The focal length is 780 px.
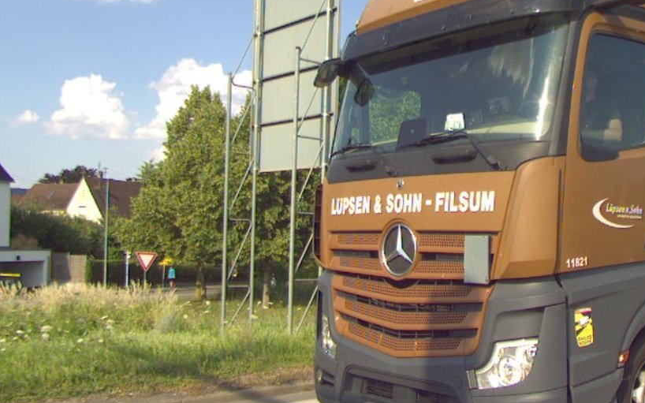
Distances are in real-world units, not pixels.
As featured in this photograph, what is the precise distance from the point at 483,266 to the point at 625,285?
945mm

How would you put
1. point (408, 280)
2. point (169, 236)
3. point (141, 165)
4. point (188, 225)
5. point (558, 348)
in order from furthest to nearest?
point (141, 165) > point (169, 236) > point (188, 225) > point (408, 280) > point (558, 348)

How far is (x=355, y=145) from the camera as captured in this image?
19.6 feet

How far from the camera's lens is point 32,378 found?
719 centimetres

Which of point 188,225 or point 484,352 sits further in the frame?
point 188,225

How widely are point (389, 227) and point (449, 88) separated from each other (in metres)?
2.10

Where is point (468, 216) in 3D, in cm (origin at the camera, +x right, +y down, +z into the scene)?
(94, 9, 495)

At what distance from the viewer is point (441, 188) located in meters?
5.16

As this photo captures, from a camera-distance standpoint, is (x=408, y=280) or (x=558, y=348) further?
(x=408, y=280)

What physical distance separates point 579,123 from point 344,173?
1904 millimetres

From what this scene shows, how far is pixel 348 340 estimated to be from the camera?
586 cm

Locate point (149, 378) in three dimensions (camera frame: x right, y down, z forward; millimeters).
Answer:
(-1648, 1631, 7501)

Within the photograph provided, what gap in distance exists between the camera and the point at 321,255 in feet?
20.4

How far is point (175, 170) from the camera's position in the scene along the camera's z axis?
112 ft

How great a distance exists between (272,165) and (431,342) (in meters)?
7.42

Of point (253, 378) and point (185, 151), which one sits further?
point (185, 151)

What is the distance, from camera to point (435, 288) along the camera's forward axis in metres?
5.17

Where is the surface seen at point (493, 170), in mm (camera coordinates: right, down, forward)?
(1071, -184, 4854)

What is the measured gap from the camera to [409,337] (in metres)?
5.32

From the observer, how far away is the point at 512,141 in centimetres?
480

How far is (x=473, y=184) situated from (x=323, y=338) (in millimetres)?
2003

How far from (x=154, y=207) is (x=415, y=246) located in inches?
1128

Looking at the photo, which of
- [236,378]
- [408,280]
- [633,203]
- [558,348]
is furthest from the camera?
[236,378]
